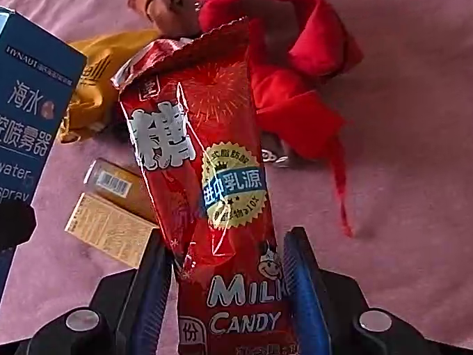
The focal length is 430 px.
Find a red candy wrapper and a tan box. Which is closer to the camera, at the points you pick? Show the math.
Red candy wrapper: at (187, 104), depth ≈ 12.7 cm
Tan box: at (98, 223), depth ≈ 31.3 cm
Depths: 12.7 < 31.3
Closer: red candy wrapper
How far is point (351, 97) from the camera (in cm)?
33.4
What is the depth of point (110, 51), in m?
0.375
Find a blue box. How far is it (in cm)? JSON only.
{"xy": [5, 82], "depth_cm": 14.7}
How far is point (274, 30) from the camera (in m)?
0.380
